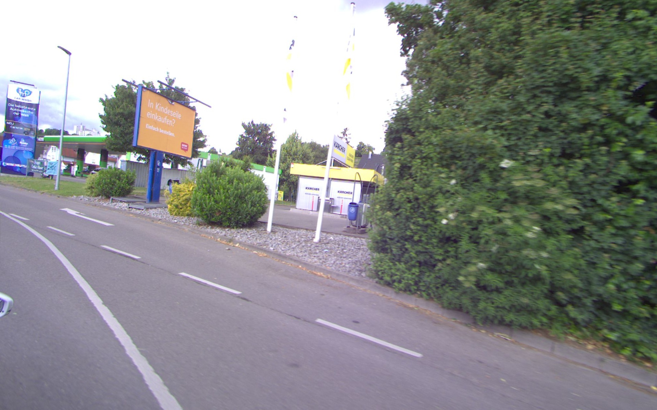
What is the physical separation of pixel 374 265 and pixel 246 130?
173 feet

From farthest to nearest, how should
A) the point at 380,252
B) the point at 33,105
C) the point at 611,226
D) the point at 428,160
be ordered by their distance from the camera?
the point at 33,105 → the point at 380,252 → the point at 428,160 → the point at 611,226

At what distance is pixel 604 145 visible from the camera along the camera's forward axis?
422 cm

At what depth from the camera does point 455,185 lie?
516 centimetres

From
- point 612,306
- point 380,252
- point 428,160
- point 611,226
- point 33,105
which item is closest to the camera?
point 611,226

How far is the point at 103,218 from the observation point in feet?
41.1

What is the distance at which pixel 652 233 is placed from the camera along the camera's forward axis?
407 cm

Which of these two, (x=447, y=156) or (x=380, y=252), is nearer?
(x=447, y=156)

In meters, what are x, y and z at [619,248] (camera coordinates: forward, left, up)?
(4.01, -3.43, -0.39)

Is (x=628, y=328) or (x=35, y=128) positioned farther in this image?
(x=35, y=128)

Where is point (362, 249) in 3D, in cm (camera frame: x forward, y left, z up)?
(1019, -99, -102)

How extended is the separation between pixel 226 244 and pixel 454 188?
687 centimetres

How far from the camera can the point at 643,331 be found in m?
4.15

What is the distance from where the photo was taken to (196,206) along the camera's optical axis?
1185 centimetres

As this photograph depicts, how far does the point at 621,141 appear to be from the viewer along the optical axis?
13.4 feet

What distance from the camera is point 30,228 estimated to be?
9078 mm

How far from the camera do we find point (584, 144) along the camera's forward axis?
4211 mm

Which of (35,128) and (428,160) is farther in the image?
(35,128)

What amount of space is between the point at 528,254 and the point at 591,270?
0.85 meters

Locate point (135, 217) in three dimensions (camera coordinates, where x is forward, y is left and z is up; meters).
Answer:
(13.69, 7.89, -0.14)

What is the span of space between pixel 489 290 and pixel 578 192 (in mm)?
1858

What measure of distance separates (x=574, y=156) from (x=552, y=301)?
1948 millimetres

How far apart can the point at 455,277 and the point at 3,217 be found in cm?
1305
